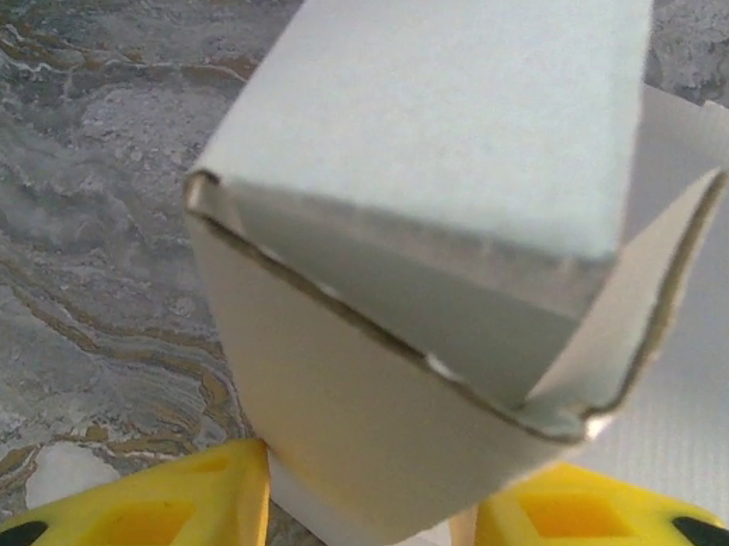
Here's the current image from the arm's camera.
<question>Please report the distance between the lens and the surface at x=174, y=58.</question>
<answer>Roughly 205 mm from the viewpoint.</answer>
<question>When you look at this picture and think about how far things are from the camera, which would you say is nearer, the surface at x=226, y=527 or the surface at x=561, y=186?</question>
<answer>Closer: the surface at x=561, y=186</answer>
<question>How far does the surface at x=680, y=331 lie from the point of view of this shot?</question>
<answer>About 200 mm.</answer>
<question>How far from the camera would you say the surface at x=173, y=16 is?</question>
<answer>It's roughly 215 mm from the lens.</answer>
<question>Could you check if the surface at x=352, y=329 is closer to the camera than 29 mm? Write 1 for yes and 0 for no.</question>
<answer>0</answer>
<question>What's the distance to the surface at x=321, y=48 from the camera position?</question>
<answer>Somewhere near 57 mm.</answer>
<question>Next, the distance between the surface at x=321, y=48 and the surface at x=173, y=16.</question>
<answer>Somewhere around 191 mm.</answer>
